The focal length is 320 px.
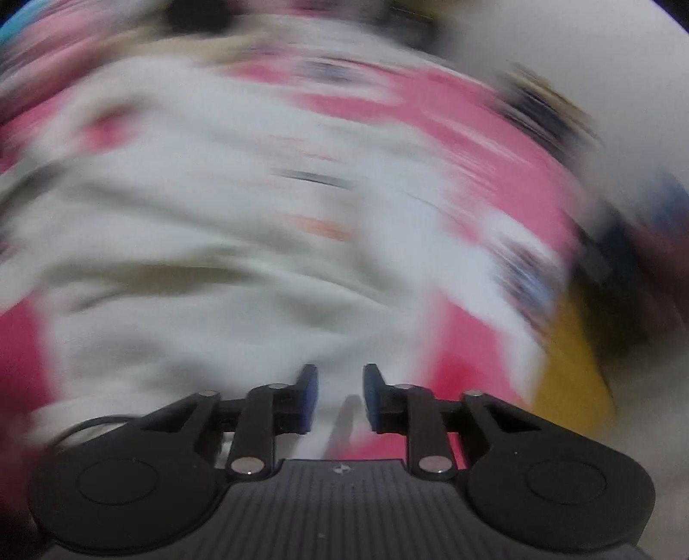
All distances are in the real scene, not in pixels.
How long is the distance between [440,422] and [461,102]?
2.553 feet

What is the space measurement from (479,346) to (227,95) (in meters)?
0.43

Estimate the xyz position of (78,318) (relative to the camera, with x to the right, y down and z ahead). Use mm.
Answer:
(-196, 16, 179)

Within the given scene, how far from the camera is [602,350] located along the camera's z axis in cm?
106.9

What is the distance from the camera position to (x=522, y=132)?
0.64m

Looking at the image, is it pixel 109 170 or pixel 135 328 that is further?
pixel 109 170

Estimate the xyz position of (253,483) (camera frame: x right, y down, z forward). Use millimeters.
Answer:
(-17, 35, 51)

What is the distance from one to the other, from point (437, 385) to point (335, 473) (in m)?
0.21

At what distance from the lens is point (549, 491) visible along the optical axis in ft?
0.14

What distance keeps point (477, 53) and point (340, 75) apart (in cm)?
124.6

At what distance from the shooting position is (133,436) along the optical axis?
0.06m

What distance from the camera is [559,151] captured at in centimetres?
61.5

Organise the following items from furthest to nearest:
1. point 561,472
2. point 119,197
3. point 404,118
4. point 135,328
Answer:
point 404,118, point 119,197, point 135,328, point 561,472

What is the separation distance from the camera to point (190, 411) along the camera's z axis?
0.261 feet

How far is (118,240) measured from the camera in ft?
0.70

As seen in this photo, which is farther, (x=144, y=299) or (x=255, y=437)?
(x=144, y=299)

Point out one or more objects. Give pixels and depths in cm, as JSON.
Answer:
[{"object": "white sweatshirt", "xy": [193, 258], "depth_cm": 22.2}]

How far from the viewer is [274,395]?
0.09 metres
